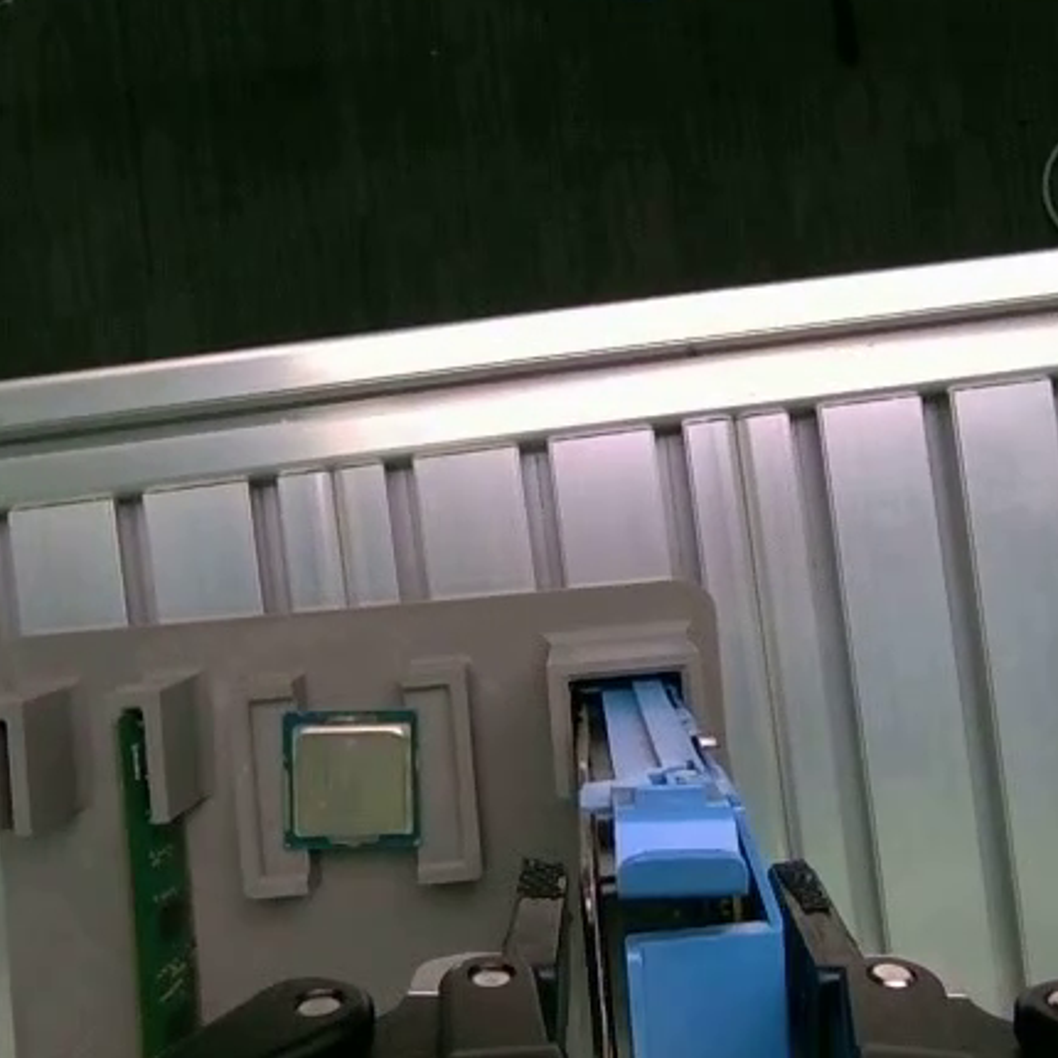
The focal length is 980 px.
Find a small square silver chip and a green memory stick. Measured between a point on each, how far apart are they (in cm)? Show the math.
Small square silver chip: at (350, 773), depth ≈ 25.8 cm
Green memory stick: at (166, 906), depth ≈ 25.6 cm
Offset in the image plane ≈ 6.0 cm
Depth offset = 25.8 − 25.6 = 0.2 cm
Straight-line distance = √(offset in the image plane² + depth offset²) = √(6.0² + 0.2²) = 6.0 cm
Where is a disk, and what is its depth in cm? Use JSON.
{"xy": [648, 734], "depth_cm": 19.6}
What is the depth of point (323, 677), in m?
0.271
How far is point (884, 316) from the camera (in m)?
0.286
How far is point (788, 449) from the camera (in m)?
0.286
